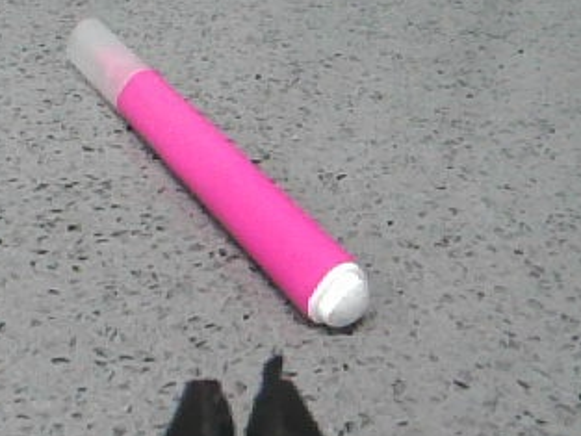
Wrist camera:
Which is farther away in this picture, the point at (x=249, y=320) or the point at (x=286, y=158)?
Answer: The point at (x=286, y=158).
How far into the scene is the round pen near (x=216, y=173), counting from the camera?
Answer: 22.1 cm.
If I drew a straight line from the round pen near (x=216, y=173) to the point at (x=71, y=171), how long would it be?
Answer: 4.2 cm.
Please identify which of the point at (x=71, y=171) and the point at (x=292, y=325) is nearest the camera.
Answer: The point at (x=292, y=325).
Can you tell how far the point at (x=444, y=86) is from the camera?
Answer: 29.5 cm.
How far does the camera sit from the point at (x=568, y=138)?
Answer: 27.7 cm.
